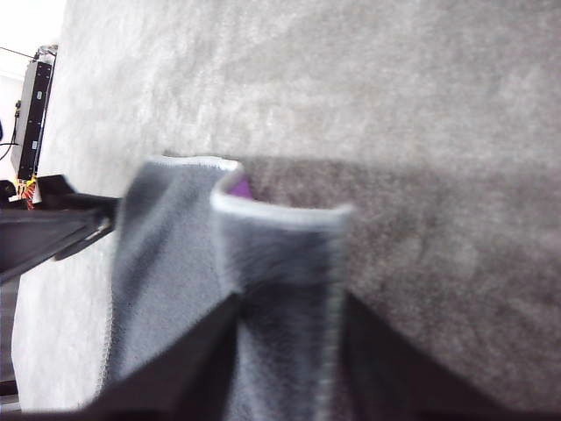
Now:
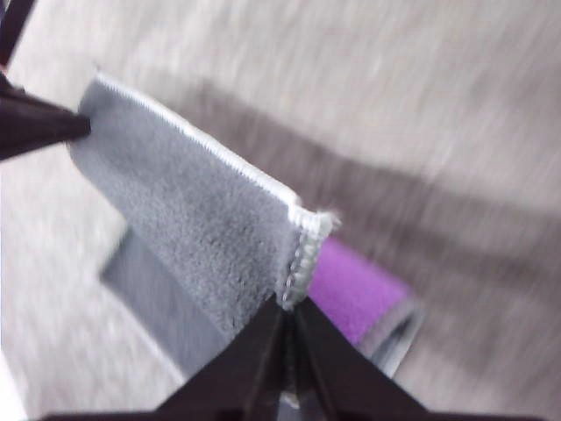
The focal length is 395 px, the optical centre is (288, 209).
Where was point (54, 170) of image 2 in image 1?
[62, 329]
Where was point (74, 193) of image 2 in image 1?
[74, 360]
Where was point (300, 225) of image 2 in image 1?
moved
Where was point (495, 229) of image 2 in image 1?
out of view
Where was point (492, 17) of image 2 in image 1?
[369, 220]
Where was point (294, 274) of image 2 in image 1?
moved
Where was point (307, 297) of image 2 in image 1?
on the gripper
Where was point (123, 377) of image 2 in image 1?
out of view
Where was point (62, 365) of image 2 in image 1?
out of view
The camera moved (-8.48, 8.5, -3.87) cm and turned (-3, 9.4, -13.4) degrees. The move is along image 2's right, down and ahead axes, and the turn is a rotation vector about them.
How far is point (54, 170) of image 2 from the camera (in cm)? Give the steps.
Same point in image 1: (62, 329)
Lens distortion: small
Corrected for the turn = (62, 329) rotated by (3, -9.4, 13.4) degrees = (-53, 251)
Disparity in x = -53 − 54 = -107 px
Pixels from centre = -53 − 288 = -341 px
Depth = (focal length × move right − pixels from centre × move ahead) / disparity = (395 × (-8.48) − (-341) × (-3.87)) / (-107) = (-3349.6 − 1319.67) / (-107) = -4669.27 / (-107) = 43.6 cm
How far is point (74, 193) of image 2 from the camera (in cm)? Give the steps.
Same point in image 1: (74, 360)
Lens distortion: small
Corrected for the turn = (74, 360) rotated by (3, -9.4, 13.4) degrees = (-45, 287)
Disparity in x = -45 − 74 = -119 px
Pixels from centre = -45 − 288 = -333 px
Depth = (focal length × move right − pixels from centre × move ahead) / disparity = (395 × (-8.48) − (-333) × (-3.87)) / (-119) = (-3349.6 − 1288.71) / (-119) = -4638.31 / (-119) = 39.0 cm
